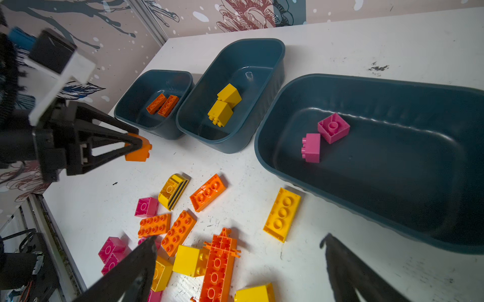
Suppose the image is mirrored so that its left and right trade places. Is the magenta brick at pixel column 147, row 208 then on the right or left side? Right
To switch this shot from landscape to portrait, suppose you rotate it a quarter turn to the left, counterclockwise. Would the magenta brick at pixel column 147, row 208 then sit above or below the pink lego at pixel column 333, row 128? Below
